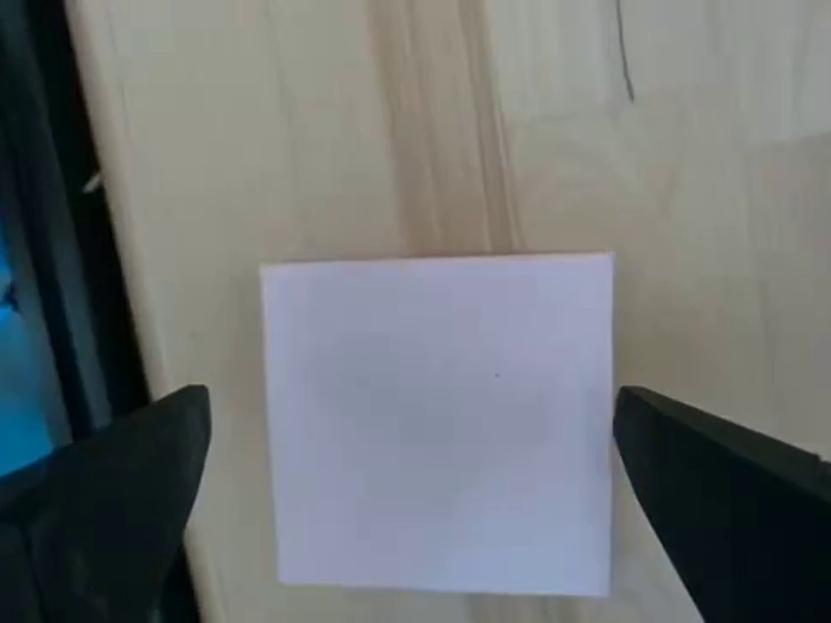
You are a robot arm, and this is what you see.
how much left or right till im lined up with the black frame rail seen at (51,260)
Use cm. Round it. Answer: left 9 cm
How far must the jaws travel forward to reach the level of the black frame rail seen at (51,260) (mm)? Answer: 33 mm
